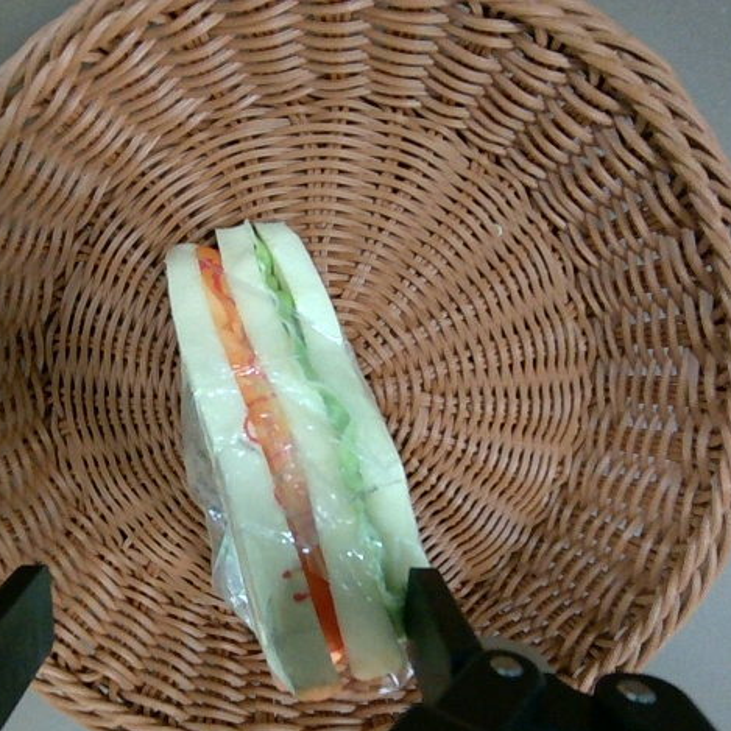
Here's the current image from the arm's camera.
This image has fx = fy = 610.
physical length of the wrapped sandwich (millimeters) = 138
